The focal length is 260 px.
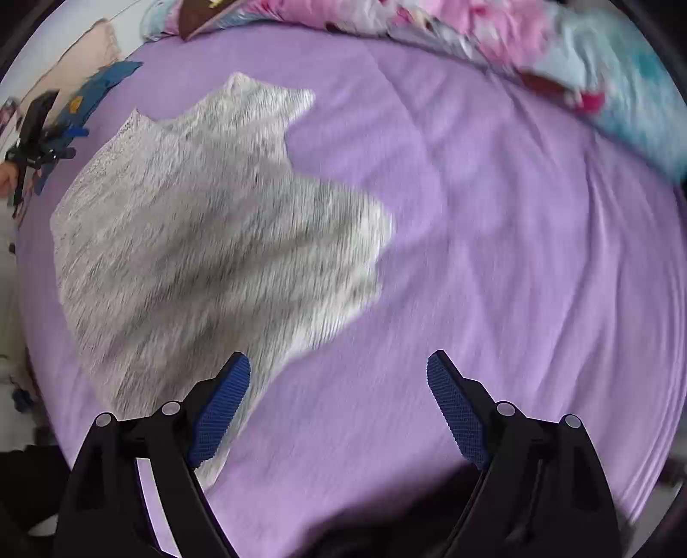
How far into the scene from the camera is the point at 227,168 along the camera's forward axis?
0.246 metres

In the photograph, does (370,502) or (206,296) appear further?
(206,296)

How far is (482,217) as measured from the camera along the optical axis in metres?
0.219

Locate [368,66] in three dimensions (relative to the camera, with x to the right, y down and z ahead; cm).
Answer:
(4.7, -34.4, 30.2)

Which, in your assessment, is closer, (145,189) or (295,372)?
(295,372)

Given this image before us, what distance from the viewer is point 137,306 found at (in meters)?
0.209

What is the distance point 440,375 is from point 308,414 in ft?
0.393

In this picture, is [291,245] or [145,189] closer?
[291,245]

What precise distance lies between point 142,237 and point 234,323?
0.580ft

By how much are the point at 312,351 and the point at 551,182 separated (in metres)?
0.316

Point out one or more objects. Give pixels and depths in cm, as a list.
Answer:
- purple sheet [493,240]: 21.2 cm

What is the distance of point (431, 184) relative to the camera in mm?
234

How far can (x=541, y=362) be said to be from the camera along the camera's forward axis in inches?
6.88

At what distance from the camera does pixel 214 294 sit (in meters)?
0.223

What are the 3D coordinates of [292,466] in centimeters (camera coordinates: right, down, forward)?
(-3.5, 13.5, 16.5)

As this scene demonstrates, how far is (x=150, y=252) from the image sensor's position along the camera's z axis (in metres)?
0.243

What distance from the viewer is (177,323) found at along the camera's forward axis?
0.213m

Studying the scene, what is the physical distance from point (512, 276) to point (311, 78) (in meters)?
0.376
